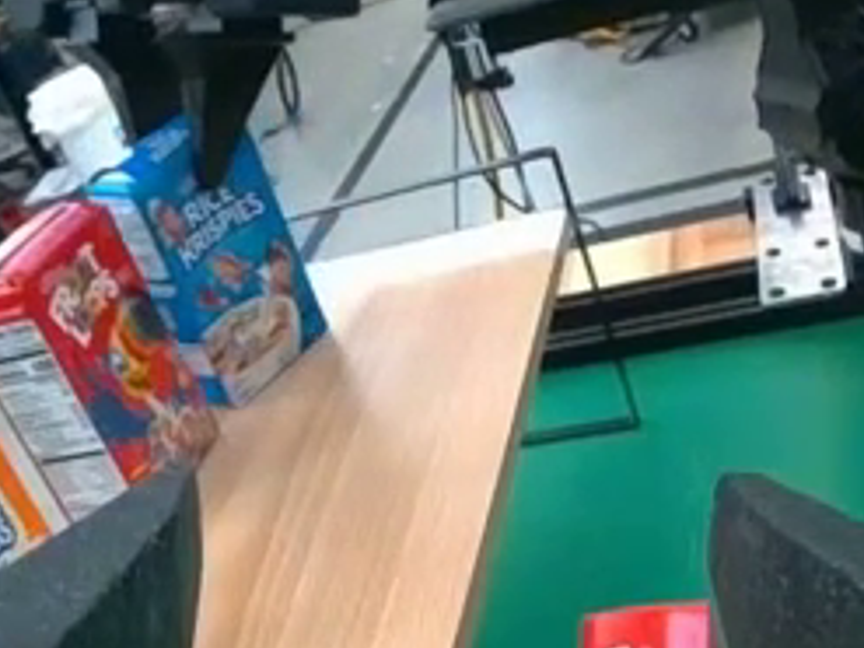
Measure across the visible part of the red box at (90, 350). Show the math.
Physical size ≈ 7.8 cm
Edges: (0, 401), (159, 312)
Size in pixels = √((159 - 0)² + (401 - 312)²) = 182 px
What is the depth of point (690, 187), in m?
2.886
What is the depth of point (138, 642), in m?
0.085
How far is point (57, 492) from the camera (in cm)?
47.3
